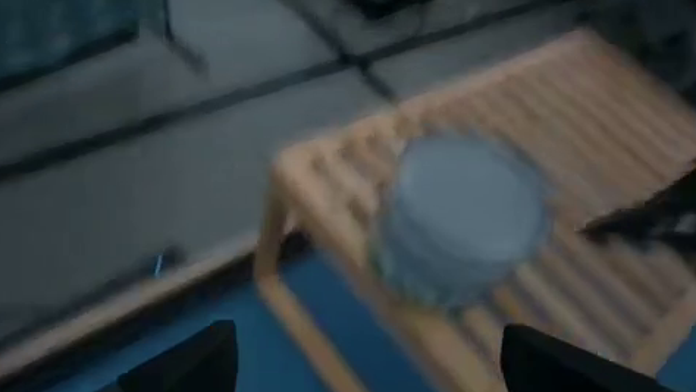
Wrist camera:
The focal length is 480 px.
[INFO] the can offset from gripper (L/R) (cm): right by 5.4
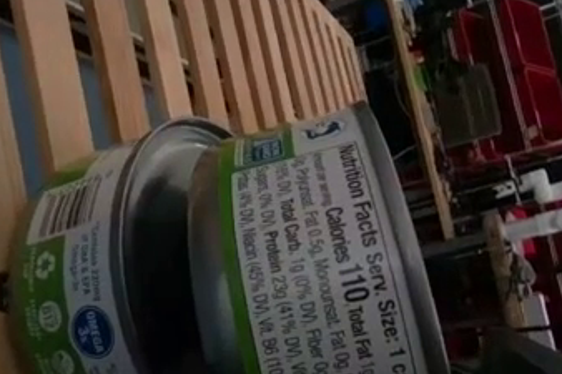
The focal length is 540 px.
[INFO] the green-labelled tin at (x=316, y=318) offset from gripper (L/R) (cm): left by 1.0
